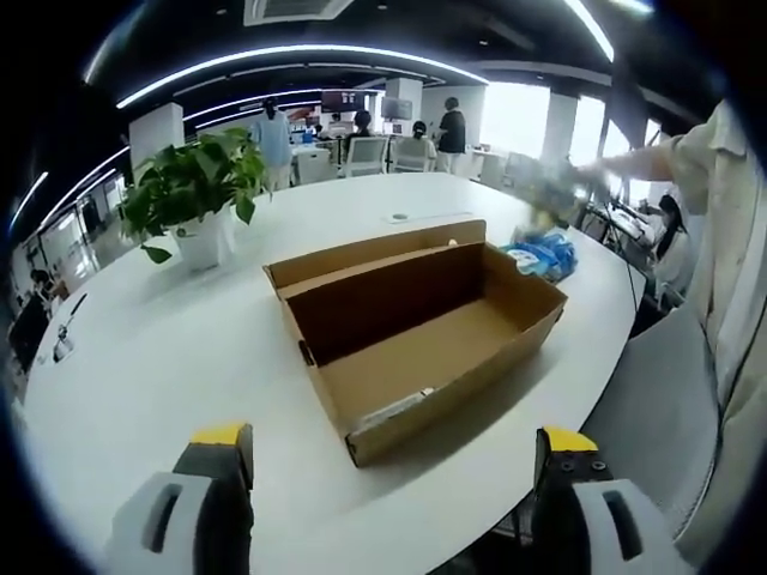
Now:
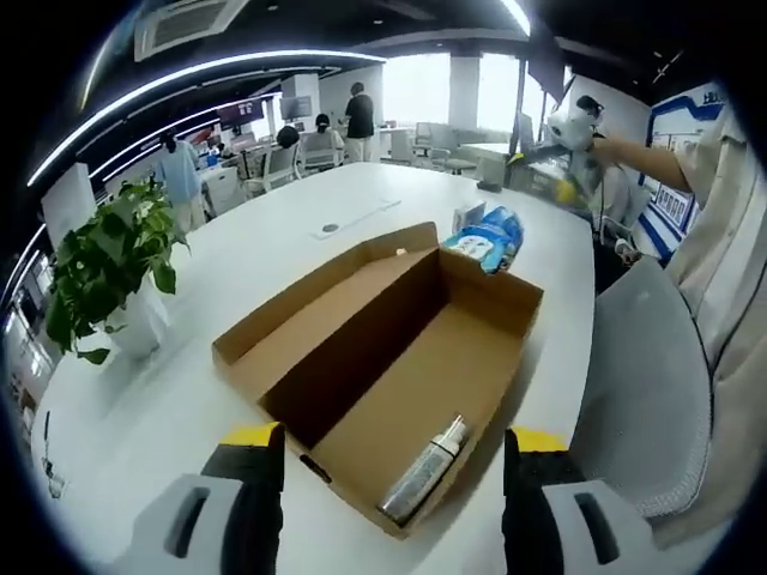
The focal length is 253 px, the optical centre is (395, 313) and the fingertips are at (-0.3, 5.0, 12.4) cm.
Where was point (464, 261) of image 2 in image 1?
[502, 258]
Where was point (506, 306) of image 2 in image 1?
[531, 307]
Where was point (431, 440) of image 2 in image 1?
[421, 390]
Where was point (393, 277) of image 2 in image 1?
[434, 250]
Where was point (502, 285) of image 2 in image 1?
[532, 287]
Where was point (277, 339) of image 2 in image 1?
[322, 277]
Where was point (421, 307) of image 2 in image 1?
[457, 293]
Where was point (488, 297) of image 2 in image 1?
[517, 299]
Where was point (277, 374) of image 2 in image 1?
[309, 287]
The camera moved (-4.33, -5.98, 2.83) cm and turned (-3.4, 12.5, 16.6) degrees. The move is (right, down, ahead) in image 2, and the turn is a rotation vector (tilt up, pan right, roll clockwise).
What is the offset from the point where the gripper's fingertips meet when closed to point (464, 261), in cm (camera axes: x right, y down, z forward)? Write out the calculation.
Match in image 1: (502, 258)
Lens distortion: too large to triangulate
Depth ≈ 31.7 cm
Right of the camera ≈ 9.0 cm
Down from the camera ≈ -6.7 cm
Offset = (right, down, depth) − fingertips = (9.0, -6.7, 31.7) − (-0.3, 5.0, 12.4) = (9.3, -11.7, 19.3) cm
Between the fingers? no
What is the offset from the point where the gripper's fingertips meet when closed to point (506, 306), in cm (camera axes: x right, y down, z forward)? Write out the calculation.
Match in image 1: (531, 307)
Lens distortion: too large to triangulate
Depth ≈ 31.3 cm
Right of the camera ≈ 14.7 cm
Down from the camera ≈ -0.9 cm
Offset = (right, down, depth) − fingertips = (14.7, -0.9, 31.3) − (-0.3, 5.0, 12.4) = (15.0, -5.9, 18.9) cm
Between the fingers? no
